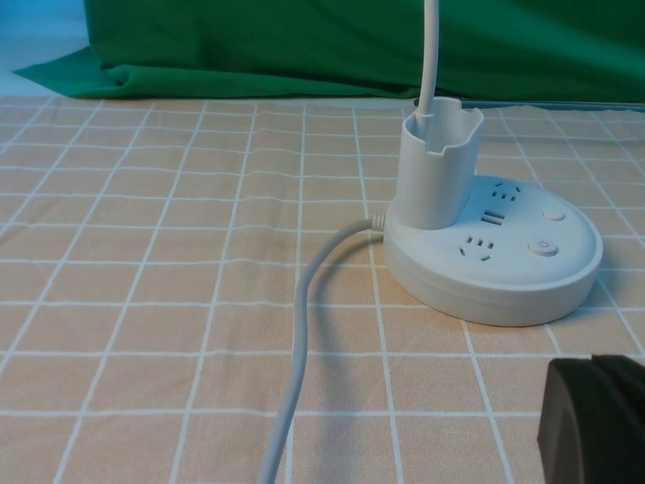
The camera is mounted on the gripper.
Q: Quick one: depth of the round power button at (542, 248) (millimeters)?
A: Approx. 350mm
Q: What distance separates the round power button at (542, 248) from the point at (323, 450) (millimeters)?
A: Approx. 174mm
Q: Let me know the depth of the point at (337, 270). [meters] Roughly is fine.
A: Approx. 0.39m
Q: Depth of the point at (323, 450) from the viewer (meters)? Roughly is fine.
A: Approx. 0.28m
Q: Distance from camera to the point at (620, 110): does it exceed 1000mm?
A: No
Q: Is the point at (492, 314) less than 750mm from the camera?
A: Yes
